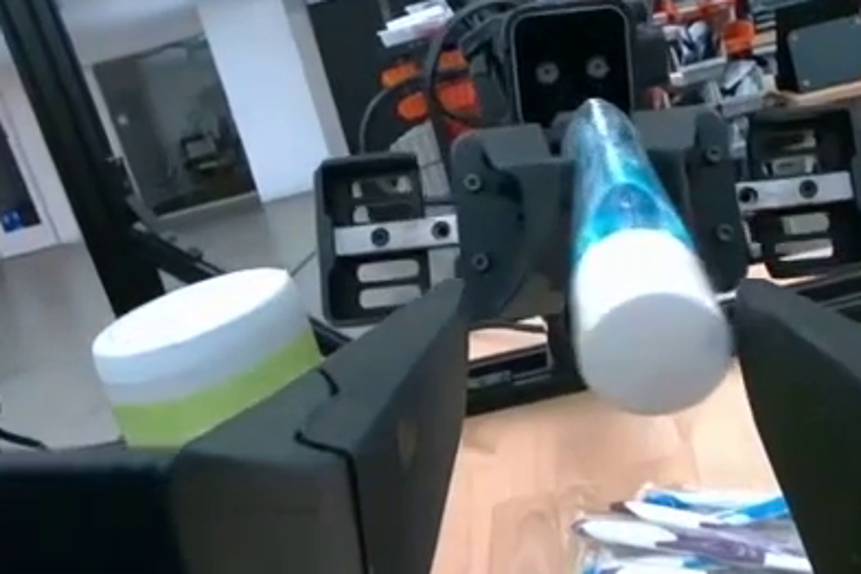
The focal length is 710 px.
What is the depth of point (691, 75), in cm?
216.2
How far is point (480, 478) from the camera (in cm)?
53.8
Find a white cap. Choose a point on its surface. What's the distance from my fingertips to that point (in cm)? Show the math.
Where the fingertips would meet: at (602, 307), depth ≈ 10.9 cm
White cap: at (653, 342), depth ≈ 9.9 cm
Forward = object depth − fingertip depth = 9.9 − 10.9 = -1.0 cm
Right of the fingertips ≈ 0.6 cm
Down from the fingertips ≈ 0.3 cm
Distance = √(forward² + right² + down²) = √((-1.0)² + 0.6² + 0.3²) = 1.2 cm
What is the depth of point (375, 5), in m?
5.130
